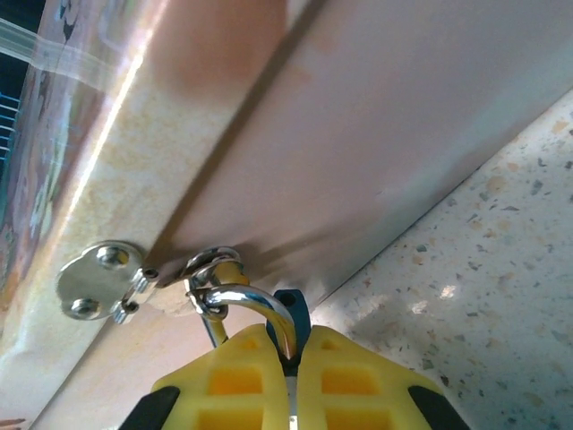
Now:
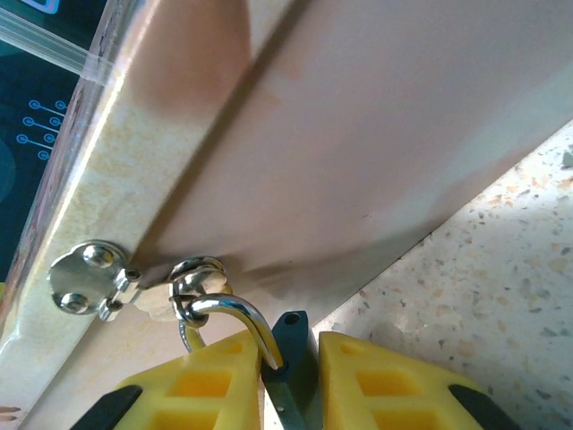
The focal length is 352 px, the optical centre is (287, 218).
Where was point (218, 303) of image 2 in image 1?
moved
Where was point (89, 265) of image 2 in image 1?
moved
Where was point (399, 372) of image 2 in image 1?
on the gripper
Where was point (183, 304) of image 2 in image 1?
moved
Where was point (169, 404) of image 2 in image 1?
on the gripper
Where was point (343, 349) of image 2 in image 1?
on the gripper
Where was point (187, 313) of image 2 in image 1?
moved
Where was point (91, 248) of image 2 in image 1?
moved
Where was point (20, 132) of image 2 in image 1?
out of view
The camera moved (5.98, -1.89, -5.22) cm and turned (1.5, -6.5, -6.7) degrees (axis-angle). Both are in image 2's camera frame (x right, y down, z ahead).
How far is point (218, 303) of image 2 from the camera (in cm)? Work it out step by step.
Match in image 1: it moved, so can't triangulate
Depth ≈ 7.6 cm
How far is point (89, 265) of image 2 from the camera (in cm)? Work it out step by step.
Match in image 1: it moved, so can't triangulate
Depth ≈ 7.0 cm
